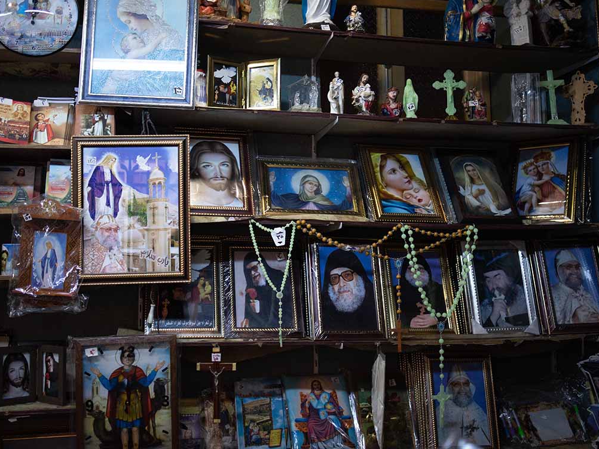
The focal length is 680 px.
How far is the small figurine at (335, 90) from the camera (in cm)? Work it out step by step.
Endpoints: (336, 71), (335, 114)
Physical size ≈ 21.8 cm
Size in the image = sqrt((336 - 335)^2 + (114 - 71)^2) = 43 px
Depth = focal length * physical size / size in the image = 680 * 21.8 / 43 = 344.7 cm
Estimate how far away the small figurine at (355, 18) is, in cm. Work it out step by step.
Endpoints: (354, 4), (354, 32)
Physical size ≈ 14.3 cm
Size in the image = 32 - 4 = 28 px
Depth = focal length * physical size / size in the image = 680 * 14.3 / 28 = 347.3 cm
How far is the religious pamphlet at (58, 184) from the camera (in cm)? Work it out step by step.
Endpoints: (62, 160), (61, 203)
Physical size ≈ 20.1 cm
Size in the image = sqrt((62 - 61)^2 + (203 - 160)^2) = 43 px
Depth = focal length * physical size / size in the image = 680 * 20.1 / 43 = 317.9 cm
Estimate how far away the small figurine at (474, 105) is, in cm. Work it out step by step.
Endpoints: (474, 86), (474, 120)
Physical size ≈ 18.7 cm
Size in the image = 120 - 86 = 34 px
Depth = focal length * physical size / size in the image = 680 * 18.7 / 34 = 374.0 cm
